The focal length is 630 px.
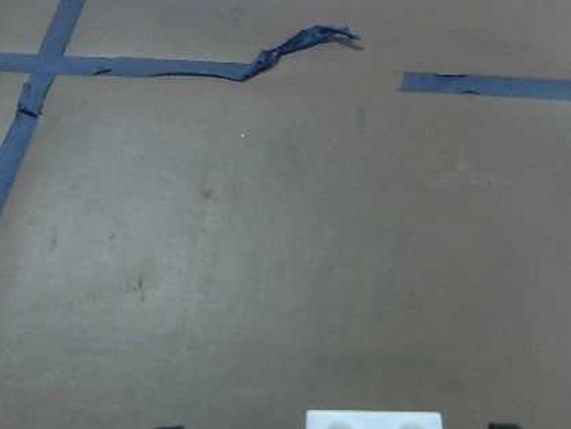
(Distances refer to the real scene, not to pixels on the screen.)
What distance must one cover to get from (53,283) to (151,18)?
0.122 metres

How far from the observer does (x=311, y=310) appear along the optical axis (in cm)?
18.4

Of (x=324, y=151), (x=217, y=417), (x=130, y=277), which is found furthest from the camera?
(x=324, y=151)

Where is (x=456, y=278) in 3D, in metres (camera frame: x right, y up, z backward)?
(0.052, -0.019, -0.189)

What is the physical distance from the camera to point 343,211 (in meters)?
0.203

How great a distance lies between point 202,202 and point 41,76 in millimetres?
88

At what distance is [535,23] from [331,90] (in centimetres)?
9.1

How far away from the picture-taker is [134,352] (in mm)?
178

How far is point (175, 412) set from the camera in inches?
6.61

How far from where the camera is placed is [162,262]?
0.194 m

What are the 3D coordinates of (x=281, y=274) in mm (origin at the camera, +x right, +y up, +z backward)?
(-1, -18, -191)

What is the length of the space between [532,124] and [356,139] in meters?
0.063

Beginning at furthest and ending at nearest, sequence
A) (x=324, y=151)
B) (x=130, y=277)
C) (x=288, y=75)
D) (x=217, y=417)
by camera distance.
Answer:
1. (x=288, y=75)
2. (x=324, y=151)
3. (x=130, y=277)
4. (x=217, y=417)

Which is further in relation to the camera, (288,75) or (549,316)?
(288,75)

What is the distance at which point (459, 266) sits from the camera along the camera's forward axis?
0.627 feet

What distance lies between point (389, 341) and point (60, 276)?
0.101m

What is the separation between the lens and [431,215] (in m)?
0.202

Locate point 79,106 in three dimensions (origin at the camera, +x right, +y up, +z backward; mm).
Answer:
(-75, 39, -231)

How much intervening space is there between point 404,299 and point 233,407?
59mm

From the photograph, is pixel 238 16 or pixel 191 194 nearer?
pixel 191 194

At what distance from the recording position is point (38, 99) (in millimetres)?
233

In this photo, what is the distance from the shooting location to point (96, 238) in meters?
0.199

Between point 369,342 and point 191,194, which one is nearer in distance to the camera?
point 369,342
